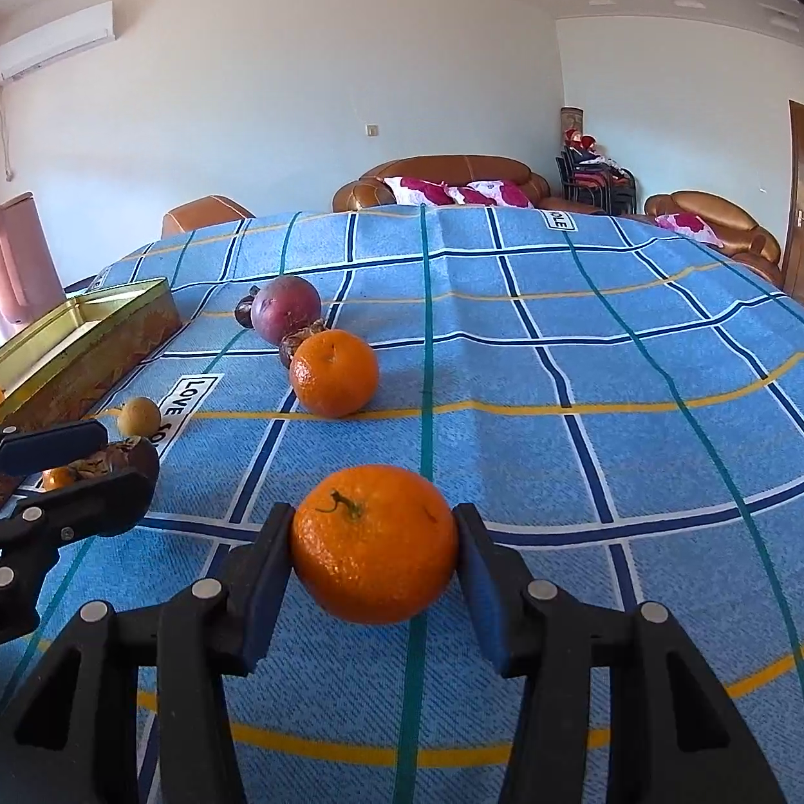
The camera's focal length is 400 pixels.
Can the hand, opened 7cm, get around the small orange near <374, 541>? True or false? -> true
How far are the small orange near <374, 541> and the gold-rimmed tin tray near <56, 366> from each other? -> 26.7cm
